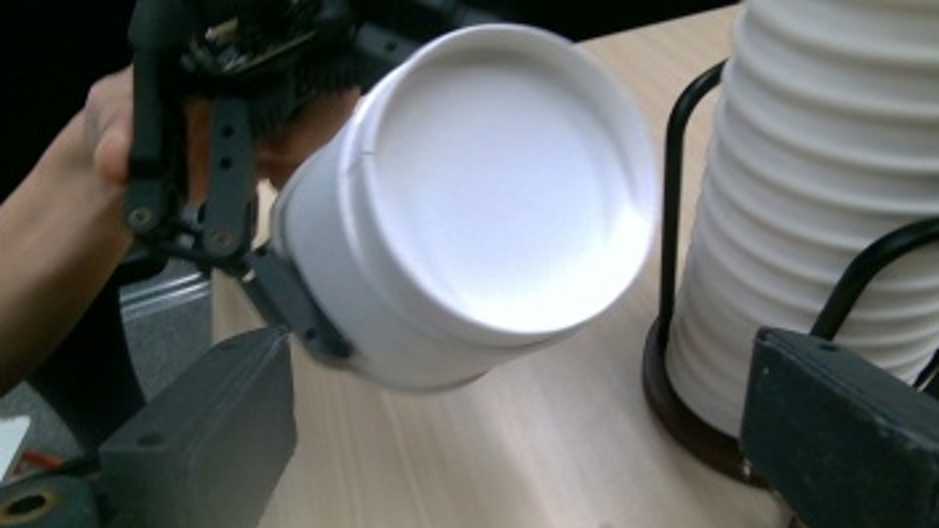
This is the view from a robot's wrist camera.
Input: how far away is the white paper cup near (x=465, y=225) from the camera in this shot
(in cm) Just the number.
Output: 10.8
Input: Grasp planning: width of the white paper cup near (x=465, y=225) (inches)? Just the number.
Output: 2.1
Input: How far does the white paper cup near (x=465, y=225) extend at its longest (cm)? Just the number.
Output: 8.5
